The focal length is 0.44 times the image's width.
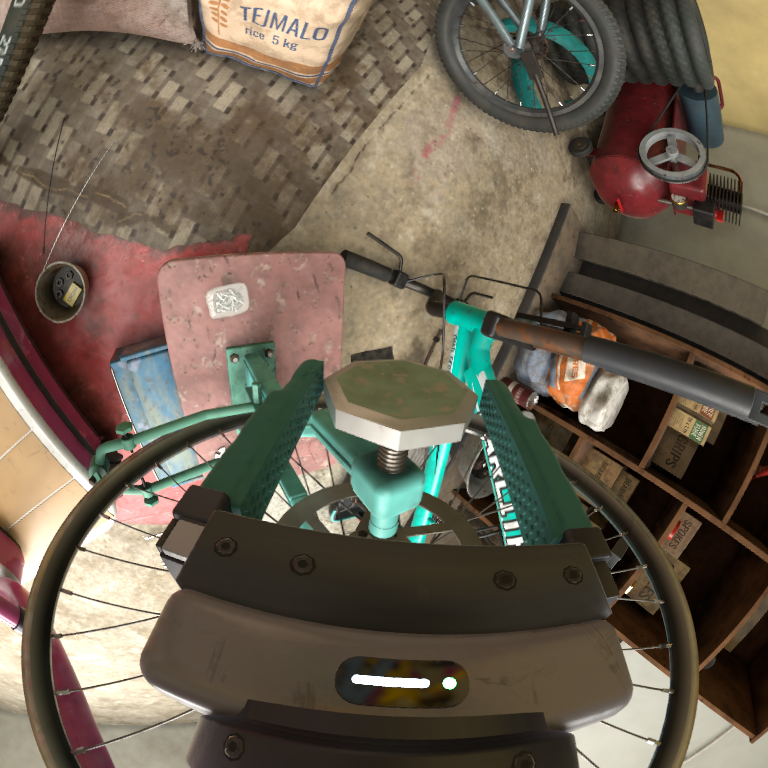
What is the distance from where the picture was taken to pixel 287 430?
113mm

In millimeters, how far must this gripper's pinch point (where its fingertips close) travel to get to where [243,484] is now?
102

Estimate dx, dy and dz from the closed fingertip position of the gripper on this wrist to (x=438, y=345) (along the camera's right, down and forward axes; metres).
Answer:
(0.130, -0.099, 0.682)

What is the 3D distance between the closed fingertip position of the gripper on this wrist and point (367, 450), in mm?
51

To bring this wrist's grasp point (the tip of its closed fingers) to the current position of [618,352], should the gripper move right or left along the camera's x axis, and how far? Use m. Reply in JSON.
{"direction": "right", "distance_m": 0.257}

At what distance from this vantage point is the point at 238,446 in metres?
0.096

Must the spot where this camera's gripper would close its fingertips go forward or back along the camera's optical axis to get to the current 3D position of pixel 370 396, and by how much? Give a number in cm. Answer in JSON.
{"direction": "back", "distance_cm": 2.2}

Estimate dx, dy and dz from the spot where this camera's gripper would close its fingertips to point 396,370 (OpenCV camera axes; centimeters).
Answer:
(-0.3, -0.7, 0.6)

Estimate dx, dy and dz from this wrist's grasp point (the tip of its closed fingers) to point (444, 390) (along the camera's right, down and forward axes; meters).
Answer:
(0.019, 0.003, -0.010)

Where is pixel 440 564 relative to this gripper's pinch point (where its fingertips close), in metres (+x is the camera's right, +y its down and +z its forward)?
(0.000, 0.033, -0.113)

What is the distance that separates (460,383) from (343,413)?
65 millimetres

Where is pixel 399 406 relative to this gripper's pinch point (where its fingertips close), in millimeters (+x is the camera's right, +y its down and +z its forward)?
(-3, 9, -27)

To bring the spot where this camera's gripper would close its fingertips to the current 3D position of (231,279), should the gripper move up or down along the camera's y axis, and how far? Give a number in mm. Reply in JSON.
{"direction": "up", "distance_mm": 146}

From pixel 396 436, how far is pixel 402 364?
6.4 centimetres

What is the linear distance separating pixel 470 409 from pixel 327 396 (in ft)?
0.209

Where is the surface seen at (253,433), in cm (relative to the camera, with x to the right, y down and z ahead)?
(-4.3, 1.6, 10.3)

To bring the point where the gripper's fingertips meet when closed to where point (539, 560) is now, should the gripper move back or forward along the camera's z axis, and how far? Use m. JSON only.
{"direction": "back", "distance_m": 0.113}

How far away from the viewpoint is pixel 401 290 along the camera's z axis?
71.7cm

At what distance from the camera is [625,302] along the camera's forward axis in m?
0.829

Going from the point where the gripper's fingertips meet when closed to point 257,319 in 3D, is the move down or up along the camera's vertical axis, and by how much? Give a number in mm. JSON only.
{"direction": "up", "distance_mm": 96}
